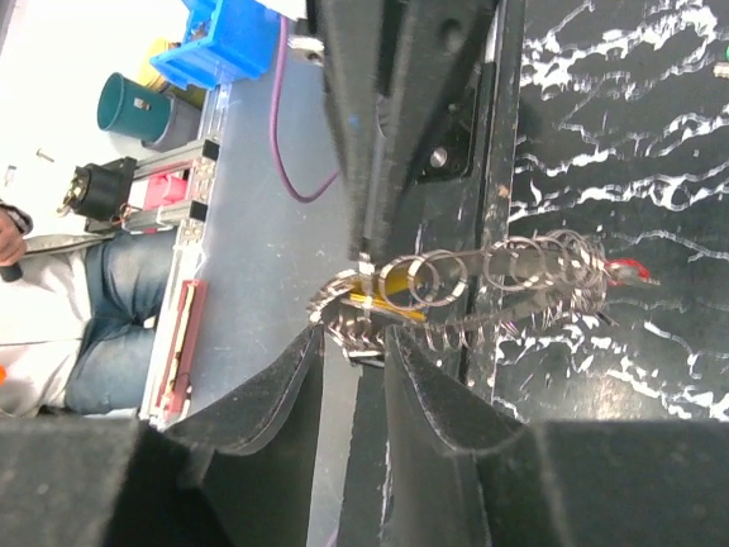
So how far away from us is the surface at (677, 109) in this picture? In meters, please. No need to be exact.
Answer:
~0.39 meters.
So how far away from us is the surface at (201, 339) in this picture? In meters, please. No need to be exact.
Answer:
~0.76 meters.
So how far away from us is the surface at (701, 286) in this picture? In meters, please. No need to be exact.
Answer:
~0.36 meters.
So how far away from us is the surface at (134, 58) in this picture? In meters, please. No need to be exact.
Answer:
~2.18 meters.
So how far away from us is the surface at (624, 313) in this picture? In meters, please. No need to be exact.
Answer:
~0.38 meters.
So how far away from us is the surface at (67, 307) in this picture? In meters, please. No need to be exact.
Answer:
~0.96 meters.
